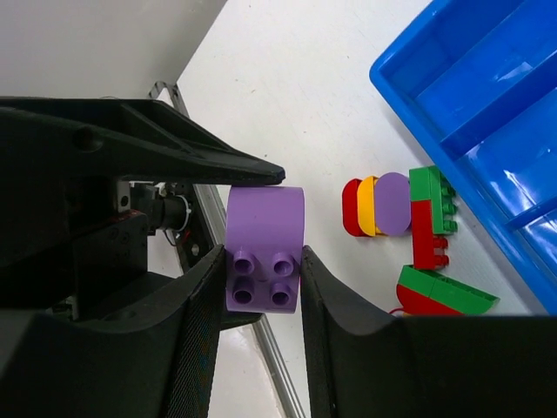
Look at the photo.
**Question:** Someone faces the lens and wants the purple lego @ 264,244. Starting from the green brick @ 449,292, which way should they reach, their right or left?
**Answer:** right

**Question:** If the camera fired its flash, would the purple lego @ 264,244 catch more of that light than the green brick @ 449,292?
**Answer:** yes

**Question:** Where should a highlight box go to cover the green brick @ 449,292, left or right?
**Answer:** right

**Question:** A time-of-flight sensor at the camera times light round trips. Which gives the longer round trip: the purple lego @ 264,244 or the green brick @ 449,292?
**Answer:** the green brick

